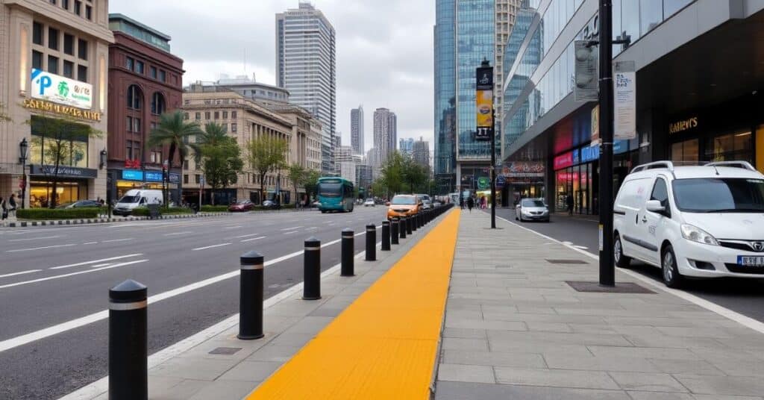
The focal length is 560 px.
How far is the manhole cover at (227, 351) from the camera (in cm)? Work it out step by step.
Edge pixels: (210, 351), (238, 351)
Actual size ≈ 26.2 cm
Size in the image = 238 - 210 = 28 px
Distance = focal length × actual size / size in the image = 560 × 26.2 / 28 = 524.0 cm
